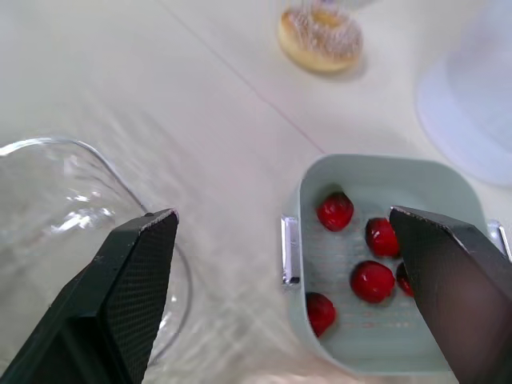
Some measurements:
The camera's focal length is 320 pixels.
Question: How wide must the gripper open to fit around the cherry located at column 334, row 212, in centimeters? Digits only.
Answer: 3.0

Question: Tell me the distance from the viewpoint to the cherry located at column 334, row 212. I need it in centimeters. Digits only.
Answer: 25.6

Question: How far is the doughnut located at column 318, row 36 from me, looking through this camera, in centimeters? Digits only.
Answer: 31.9

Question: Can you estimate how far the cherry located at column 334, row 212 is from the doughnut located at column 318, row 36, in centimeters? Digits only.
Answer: 18.6

